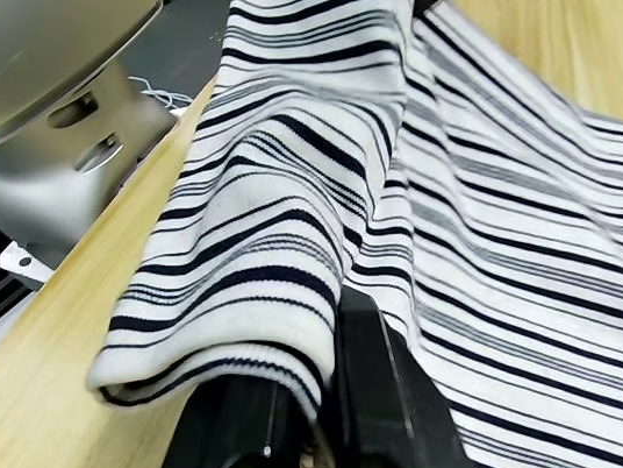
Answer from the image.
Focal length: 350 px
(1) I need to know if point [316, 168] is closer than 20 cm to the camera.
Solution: Yes.
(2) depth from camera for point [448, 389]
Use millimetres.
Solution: Around 121 mm.
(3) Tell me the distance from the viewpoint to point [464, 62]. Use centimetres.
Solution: Around 19.7 cm.
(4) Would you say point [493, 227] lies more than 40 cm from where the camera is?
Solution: No.
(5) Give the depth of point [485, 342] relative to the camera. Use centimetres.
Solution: Around 13.2 cm.
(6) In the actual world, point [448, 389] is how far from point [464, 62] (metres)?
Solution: Around 0.169 m.
